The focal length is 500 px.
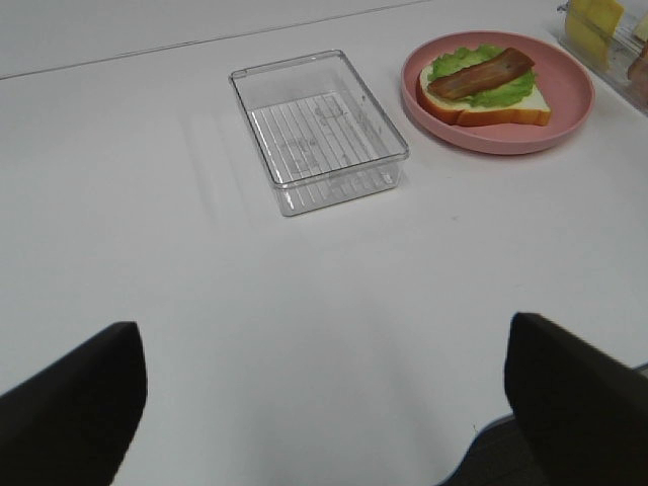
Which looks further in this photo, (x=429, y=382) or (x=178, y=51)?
(x=178, y=51)

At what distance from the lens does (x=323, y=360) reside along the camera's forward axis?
1.248 ft

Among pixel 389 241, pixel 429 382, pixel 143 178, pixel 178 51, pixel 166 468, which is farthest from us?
pixel 178 51

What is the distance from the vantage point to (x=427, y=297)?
41.6cm

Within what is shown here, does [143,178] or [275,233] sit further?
[143,178]

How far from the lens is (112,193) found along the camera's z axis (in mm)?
499

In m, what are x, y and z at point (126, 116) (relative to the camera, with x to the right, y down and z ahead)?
(-0.226, -0.120, 0.578)

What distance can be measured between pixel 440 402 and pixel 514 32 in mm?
537

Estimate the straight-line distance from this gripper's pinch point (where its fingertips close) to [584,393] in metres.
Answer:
0.056

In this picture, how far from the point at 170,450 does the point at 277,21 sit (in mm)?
578

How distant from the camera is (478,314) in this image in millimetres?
405

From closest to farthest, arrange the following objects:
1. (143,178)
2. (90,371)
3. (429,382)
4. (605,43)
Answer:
1. (90,371)
2. (429,382)
3. (143,178)
4. (605,43)

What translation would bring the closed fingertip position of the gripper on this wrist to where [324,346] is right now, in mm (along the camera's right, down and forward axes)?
(2, 66, 267)

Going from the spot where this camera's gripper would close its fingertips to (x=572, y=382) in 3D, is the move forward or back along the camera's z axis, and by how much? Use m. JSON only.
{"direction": "back", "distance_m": 0.027}

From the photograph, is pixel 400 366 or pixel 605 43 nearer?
pixel 400 366

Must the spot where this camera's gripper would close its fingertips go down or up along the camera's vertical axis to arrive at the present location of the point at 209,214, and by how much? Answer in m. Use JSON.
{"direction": "up", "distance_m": 0.038}

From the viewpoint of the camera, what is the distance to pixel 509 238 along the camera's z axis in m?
0.455

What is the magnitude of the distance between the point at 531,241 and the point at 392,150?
6.06 inches

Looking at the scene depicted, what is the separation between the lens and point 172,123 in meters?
0.570

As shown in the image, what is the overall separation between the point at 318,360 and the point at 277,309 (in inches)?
2.22

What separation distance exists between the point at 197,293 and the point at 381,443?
0.620 ft

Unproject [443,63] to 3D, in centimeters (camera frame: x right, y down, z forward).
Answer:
(14.4, -18.6, 59.3)

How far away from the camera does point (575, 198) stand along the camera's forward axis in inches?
19.11

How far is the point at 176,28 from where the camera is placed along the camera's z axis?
705 mm

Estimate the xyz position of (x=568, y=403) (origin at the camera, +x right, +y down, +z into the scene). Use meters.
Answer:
(0.046, 0.034, 0.095)

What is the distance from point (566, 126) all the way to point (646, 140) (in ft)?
0.283

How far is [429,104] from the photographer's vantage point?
55.4 cm
